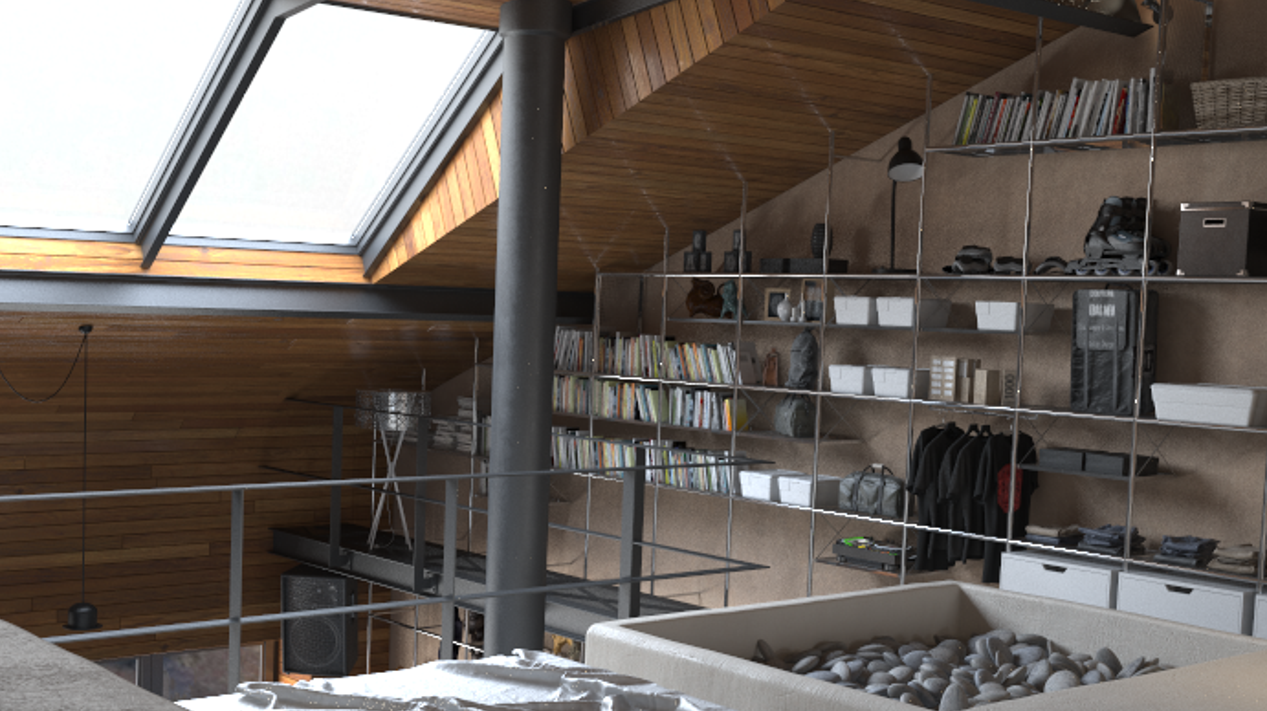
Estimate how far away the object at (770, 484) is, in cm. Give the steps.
Edges: (738, 475), (807, 475)
Real size ~ 35.5 cm
Size in pixels = 807 - 738 = 69 px
Focal length ~ 1630 px
Distance = focal length * real size / size in pixels = 1630 * 35.5 / 69 = 838.6 cm
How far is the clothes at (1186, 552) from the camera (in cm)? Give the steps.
Edges: (1158, 553), (1215, 549)
Real size ~ 23.4 cm
Size in pixels = sqrt((1215 - 1158)**2 + (553 - 549)**2) = 57 px
Distance = focal length * real size / size in pixels = 1630 * 23.4 / 57 = 669.2 cm
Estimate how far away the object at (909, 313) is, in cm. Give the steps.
Edges: (876, 311), (949, 315)
Real size ~ 34.7 cm
Size in pixels = sqrt((949 - 876)**2 + (315 - 311)**2) = 73 px
Distance = focal length * real size / size in pixels = 1630 * 34.7 / 73 = 774.8 cm
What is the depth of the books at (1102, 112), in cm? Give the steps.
Edges: (1103, 79), (1103, 138)
Real size ~ 24.8 cm
Size in pixels = 138 - 79 = 59 px
Distance = focal length * real size / size in pixels = 1630 * 24.8 / 59 = 685.2 cm
